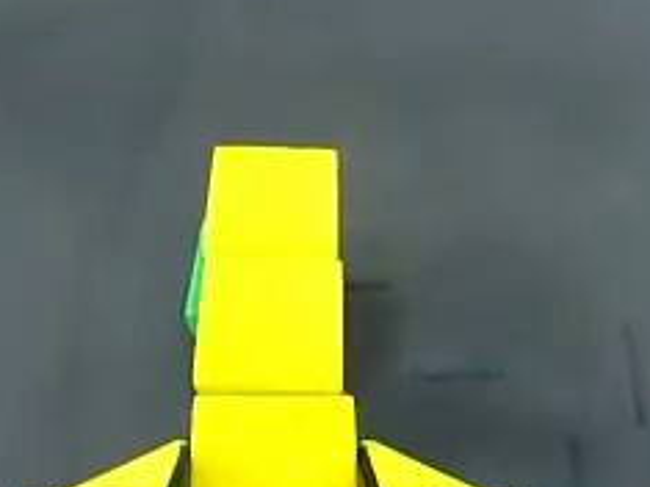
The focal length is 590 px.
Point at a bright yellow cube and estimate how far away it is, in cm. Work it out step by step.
Pixel: (272, 195)
Opposite edges: (208, 208), (336, 208)
Span in the image = 336 - 208 = 128 px
Physical span ≈ 2.7 cm
Distance = focal length × physical span / span in the image = 590 × 2.7 / 128 = 12.4 cm
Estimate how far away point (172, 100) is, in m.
0.27
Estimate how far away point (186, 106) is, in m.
0.26
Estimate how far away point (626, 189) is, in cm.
23.8
